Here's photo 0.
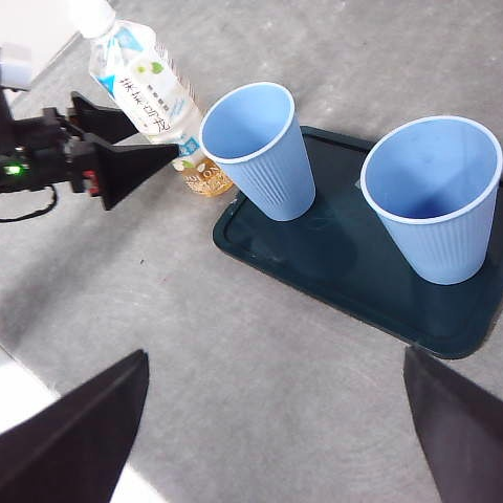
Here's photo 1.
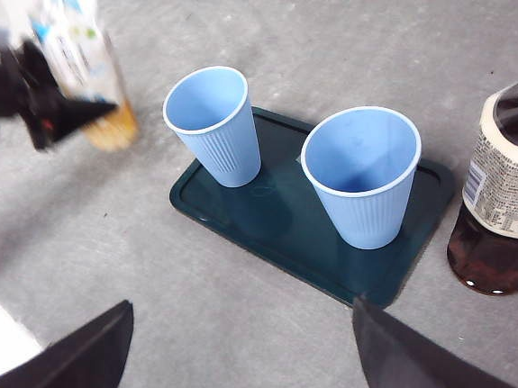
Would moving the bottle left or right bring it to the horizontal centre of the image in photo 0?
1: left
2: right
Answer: 2
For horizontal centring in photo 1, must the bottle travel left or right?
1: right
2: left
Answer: 2
